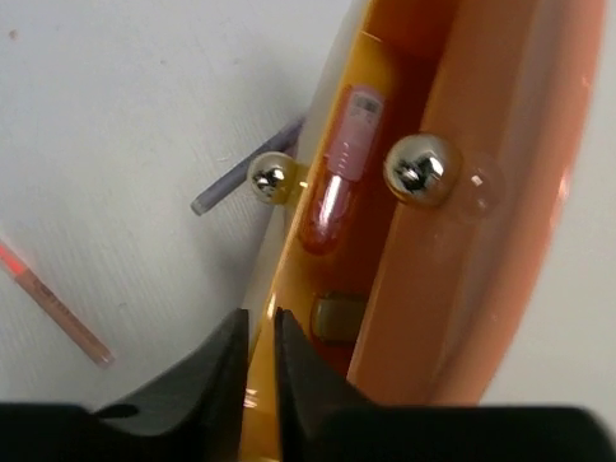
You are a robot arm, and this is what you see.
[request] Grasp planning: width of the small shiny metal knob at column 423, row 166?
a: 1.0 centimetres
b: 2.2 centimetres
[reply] b
